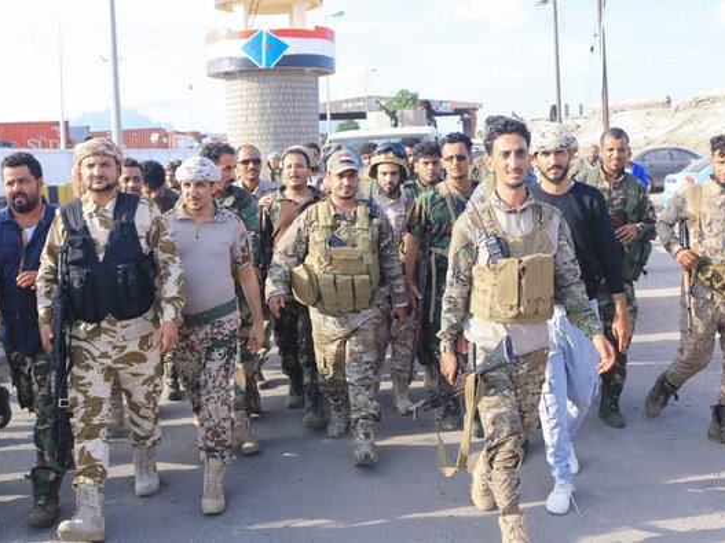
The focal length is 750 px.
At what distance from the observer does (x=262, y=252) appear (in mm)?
5505

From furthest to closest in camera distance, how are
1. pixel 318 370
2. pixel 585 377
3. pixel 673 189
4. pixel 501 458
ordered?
pixel 673 189 → pixel 318 370 → pixel 585 377 → pixel 501 458

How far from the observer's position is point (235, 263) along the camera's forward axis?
14.3 ft

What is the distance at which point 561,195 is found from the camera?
412 centimetres

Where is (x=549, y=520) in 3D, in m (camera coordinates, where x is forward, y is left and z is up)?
(3.73, -0.93, -1.24)

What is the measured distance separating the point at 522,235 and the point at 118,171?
6.71 feet

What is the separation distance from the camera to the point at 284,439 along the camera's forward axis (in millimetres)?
5031

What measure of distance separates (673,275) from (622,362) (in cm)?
594

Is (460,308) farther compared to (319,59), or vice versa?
(319,59)

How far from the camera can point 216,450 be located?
4.06 m

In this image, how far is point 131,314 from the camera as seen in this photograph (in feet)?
12.1

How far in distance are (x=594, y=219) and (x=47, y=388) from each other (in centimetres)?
310

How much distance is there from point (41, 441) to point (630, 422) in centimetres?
368

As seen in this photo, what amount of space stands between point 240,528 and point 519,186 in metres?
2.18

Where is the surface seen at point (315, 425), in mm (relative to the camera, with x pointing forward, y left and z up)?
(5170, 322, -1062)

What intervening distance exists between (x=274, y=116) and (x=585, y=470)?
53.0ft

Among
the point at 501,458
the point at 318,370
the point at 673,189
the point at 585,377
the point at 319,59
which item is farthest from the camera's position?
the point at 319,59

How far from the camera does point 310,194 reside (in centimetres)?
546

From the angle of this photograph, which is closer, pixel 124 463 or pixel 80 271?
pixel 80 271

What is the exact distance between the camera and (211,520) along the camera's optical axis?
3863 millimetres

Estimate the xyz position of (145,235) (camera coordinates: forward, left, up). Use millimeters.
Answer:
(3783, 1094, 180)

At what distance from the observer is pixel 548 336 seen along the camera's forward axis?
3576mm
